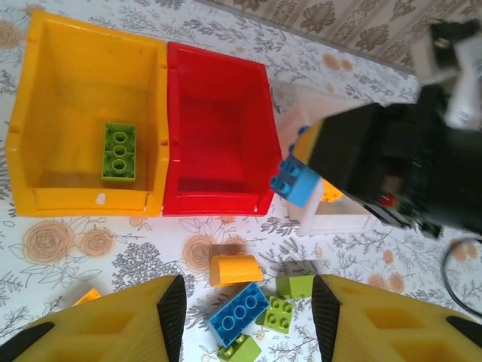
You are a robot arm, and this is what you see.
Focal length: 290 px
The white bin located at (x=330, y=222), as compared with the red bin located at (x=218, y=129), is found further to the right in the image.
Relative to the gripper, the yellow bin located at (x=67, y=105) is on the left.
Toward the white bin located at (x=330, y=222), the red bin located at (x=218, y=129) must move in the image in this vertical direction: down.
